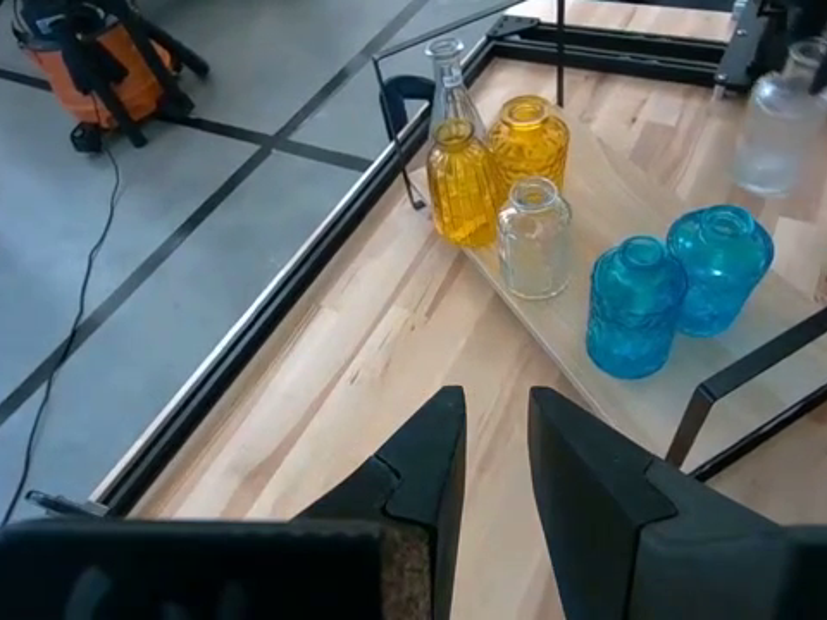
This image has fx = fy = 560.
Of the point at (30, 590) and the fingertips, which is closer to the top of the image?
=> the fingertips
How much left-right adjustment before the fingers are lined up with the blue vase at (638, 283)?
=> 10.7 cm to the right
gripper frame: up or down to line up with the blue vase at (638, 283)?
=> down
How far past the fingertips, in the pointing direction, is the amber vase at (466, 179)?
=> 39.1 cm
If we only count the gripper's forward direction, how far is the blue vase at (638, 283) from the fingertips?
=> 24.3 cm
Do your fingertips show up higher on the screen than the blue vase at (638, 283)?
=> no
